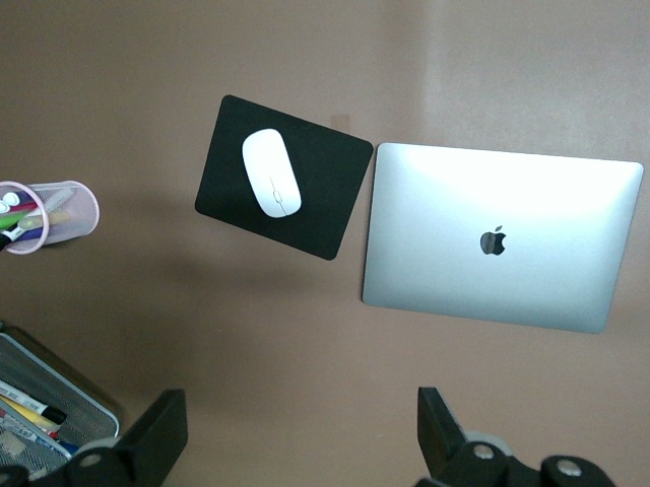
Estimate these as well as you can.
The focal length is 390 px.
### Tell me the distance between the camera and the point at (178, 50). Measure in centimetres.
50.4

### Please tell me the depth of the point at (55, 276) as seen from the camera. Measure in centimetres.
60.4

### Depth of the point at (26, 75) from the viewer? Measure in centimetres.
54.3

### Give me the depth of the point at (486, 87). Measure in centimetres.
45.7

